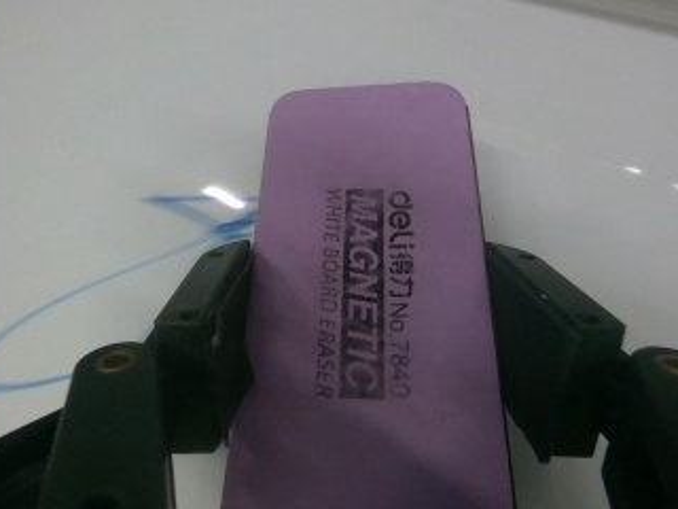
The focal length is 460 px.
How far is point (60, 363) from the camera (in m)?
0.128
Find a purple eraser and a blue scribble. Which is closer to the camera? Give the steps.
Purple eraser: pixel (367, 425), depth ~ 7.7 cm
Blue scribble: pixel (215, 232), depth ~ 14.0 cm
Depths: 7.7 < 14.0
Answer: purple eraser
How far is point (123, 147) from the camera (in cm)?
15.9
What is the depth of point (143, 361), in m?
0.064
